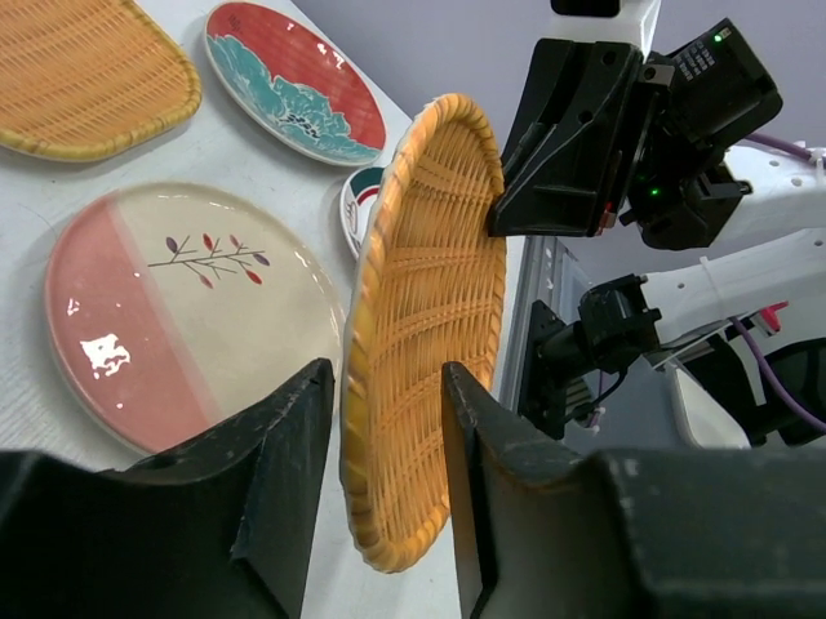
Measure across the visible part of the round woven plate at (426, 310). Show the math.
True span ~ 15.4 cm
Edge pixels: (380, 569), (466, 97)
Apparent span = sqrt((466 - 380)**2 + (569 - 97)**2) = 480 px
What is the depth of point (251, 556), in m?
0.065
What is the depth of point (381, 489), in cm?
16.8
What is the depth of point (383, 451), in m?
0.176
